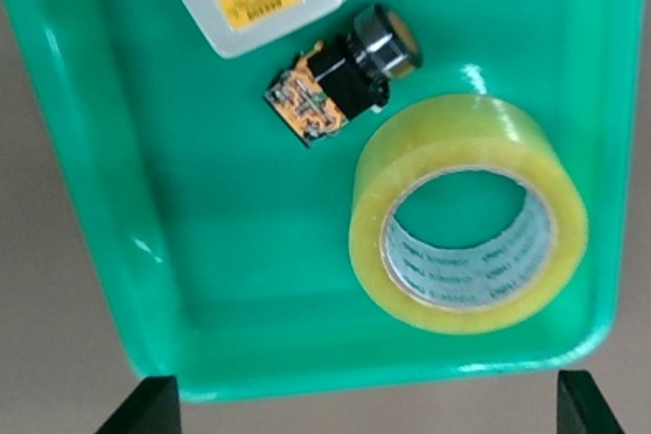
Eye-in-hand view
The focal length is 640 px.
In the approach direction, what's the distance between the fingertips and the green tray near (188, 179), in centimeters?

about 16.6 cm

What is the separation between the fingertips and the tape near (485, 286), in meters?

about 0.170 m

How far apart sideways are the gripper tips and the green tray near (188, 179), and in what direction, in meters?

left by 0.105 m

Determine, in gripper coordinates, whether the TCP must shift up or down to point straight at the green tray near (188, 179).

up

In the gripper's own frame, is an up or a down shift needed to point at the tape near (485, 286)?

down

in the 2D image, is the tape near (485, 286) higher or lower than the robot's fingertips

higher

